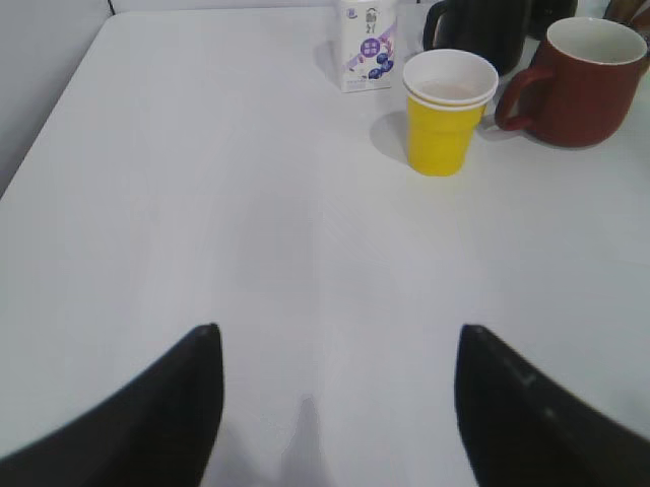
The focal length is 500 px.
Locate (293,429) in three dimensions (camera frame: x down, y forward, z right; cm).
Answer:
(11.5, 28.4, -1.8)

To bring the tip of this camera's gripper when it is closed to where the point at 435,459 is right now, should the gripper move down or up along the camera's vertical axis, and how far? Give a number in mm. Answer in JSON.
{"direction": "down", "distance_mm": 90}

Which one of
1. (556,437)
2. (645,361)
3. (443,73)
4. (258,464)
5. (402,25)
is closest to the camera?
(556,437)

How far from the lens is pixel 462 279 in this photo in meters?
0.350

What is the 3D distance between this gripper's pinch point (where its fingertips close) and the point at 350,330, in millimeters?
208

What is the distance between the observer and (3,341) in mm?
327

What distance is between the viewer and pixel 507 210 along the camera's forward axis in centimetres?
39.4

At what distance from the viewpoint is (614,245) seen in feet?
1.206

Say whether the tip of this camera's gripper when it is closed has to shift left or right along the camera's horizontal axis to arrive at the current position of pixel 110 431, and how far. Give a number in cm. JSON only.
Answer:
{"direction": "left", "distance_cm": 3.4}

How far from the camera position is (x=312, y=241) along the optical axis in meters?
0.377

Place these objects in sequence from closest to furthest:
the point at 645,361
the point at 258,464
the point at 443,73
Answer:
the point at 258,464, the point at 645,361, the point at 443,73

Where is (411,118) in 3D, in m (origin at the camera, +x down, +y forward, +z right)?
(-0.084, 0.390, 0.067)

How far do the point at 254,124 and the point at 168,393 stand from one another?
0.415 meters

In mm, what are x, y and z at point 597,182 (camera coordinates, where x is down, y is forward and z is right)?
(-36, 413, 223)

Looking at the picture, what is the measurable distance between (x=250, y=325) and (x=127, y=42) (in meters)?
0.426

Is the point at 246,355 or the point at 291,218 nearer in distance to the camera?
the point at 246,355

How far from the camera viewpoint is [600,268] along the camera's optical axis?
0.353m

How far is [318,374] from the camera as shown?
0.305 metres

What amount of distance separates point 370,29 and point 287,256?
9.35 inches

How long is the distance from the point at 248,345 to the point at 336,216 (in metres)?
0.126

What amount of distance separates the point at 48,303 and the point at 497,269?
12.31 inches

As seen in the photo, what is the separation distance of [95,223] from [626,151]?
0.448 m

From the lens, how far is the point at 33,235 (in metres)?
0.388

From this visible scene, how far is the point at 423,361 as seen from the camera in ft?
1.015

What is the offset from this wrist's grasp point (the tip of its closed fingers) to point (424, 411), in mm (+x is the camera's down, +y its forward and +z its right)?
(71, 169, 54)

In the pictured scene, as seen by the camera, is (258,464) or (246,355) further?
(246,355)
